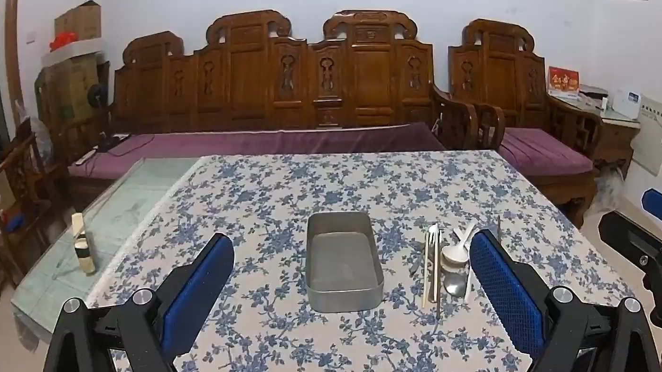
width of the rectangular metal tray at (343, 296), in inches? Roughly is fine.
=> It's about 5 inches across.
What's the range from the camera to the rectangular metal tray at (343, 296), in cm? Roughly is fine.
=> Depth: 39 centimeters.
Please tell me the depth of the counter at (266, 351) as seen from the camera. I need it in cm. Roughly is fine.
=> About 33 centimeters.
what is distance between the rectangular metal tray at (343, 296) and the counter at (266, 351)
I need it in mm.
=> I'd say 144 millimeters.
